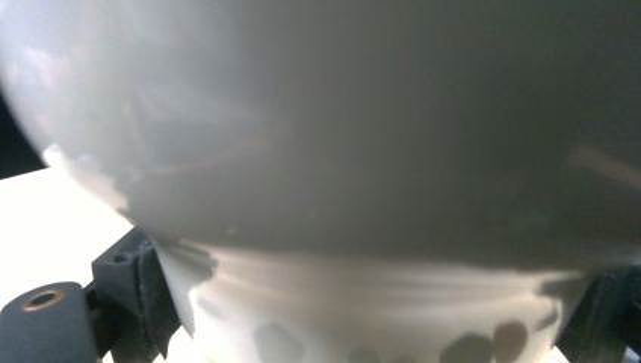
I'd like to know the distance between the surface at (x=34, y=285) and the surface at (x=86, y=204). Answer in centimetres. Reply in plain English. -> I get 10.9 centimetres.
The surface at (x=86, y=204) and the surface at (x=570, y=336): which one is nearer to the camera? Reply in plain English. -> The surface at (x=570, y=336).
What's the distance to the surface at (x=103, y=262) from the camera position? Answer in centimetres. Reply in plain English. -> Depth: 6.3 centimetres.
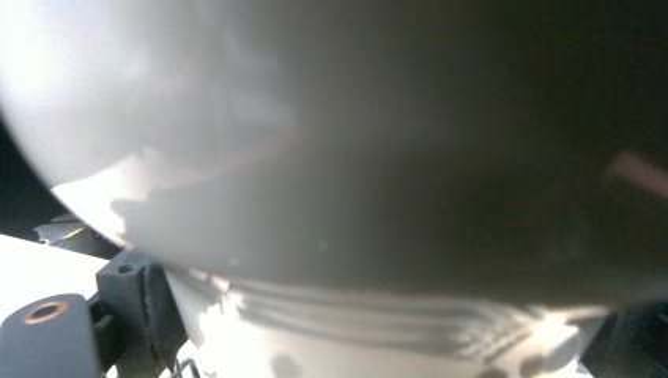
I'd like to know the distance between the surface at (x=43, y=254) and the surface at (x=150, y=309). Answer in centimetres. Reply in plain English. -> I get 47.6 centimetres.
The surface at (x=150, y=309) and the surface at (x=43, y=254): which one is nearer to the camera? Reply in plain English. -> The surface at (x=150, y=309).
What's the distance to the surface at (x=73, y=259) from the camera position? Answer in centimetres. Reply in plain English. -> Depth: 41.2 centimetres.
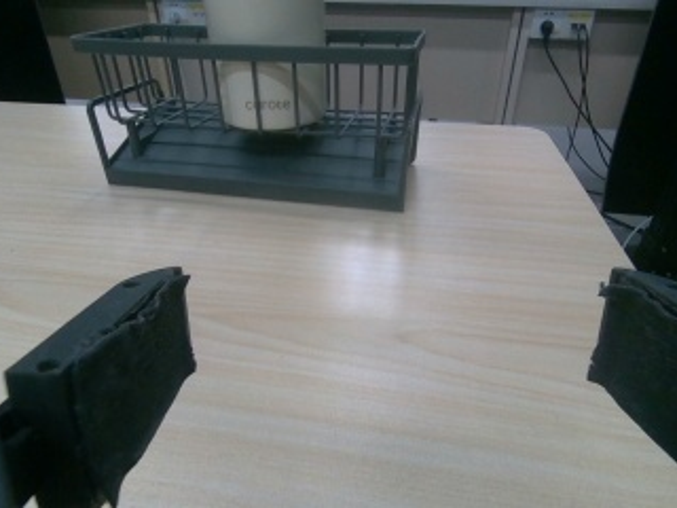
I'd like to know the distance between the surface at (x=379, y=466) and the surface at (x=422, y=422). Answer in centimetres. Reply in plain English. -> I get 2.5 centimetres.
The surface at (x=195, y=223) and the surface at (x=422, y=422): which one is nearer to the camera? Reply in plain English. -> The surface at (x=422, y=422).
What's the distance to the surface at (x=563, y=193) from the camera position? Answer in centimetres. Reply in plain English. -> Depth: 34.4 centimetres.
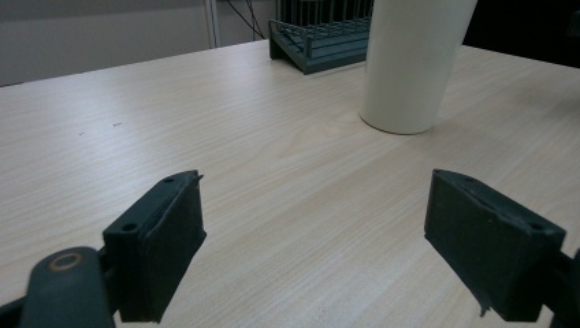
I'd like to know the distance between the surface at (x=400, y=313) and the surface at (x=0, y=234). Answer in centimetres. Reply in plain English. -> I get 24.6 centimetres.
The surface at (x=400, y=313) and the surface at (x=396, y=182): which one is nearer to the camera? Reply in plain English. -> The surface at (x=400, y=313).
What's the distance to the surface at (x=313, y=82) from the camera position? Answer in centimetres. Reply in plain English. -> Depth: 40.8 centimetres.
